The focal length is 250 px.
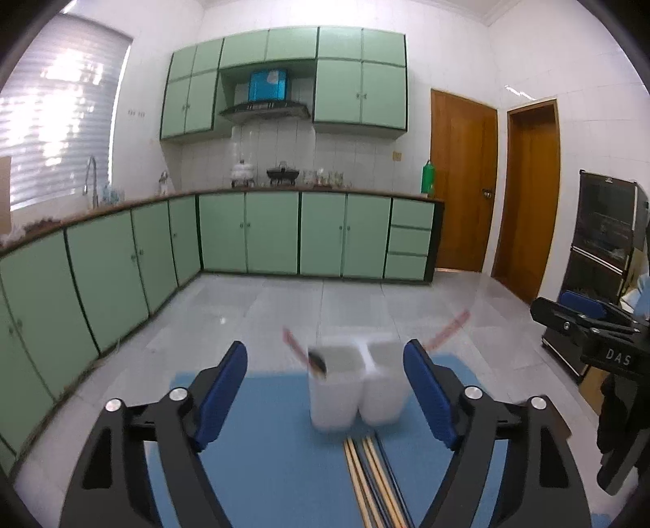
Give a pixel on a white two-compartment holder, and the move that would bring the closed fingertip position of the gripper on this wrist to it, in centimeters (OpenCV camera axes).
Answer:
[354, 398], offset (3.8, 12.2, 16.1)

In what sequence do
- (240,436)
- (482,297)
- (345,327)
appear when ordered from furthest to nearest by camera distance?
1. (482,297)
2. (345,327)
3. (240,436)

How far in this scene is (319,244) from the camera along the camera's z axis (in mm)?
2027

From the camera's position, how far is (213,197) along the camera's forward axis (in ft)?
6.24

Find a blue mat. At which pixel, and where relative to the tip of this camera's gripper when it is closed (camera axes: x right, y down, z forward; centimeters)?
[264, 447], offset (-8.4, 20.3, 15.0)

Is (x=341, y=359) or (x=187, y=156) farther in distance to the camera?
(x=187, y=156)

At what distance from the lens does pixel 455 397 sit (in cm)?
7.3

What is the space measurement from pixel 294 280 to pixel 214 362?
1142 mm

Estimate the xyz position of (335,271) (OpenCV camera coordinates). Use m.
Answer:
(0.087, -0.037, 2.111)

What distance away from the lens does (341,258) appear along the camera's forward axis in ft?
6.77

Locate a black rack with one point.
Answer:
(605, 244)

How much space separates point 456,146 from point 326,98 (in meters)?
1.44

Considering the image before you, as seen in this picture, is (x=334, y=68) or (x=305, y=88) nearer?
(x=334, y=68)

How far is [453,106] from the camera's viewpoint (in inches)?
75.91

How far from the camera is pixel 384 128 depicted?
175.7cm

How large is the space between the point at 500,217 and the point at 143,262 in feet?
10.92

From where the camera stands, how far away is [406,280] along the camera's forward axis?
7.036 feet

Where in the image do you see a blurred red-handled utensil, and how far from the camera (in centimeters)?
[315, 360], 31.3 centimeters

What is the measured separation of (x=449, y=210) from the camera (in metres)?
2.36

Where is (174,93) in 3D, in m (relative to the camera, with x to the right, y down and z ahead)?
(-1.455, -1.775, 1.586)

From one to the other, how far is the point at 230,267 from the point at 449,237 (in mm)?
2270
